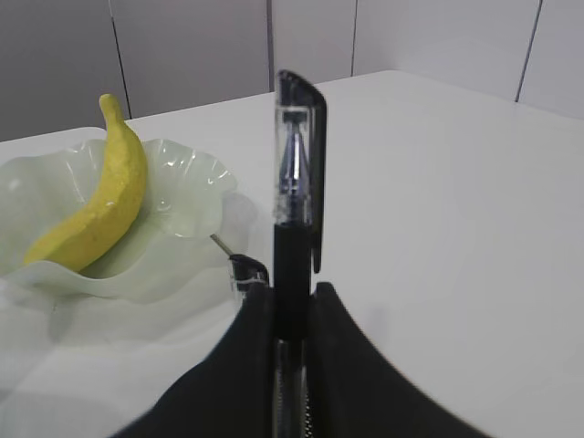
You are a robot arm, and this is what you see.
1. how should the end effector move to reach the pen at pixel [296, 196], relative to itself
Use meters.
You'd move 0.002 meters right, 0.030 meters up and 0.002 meters back.
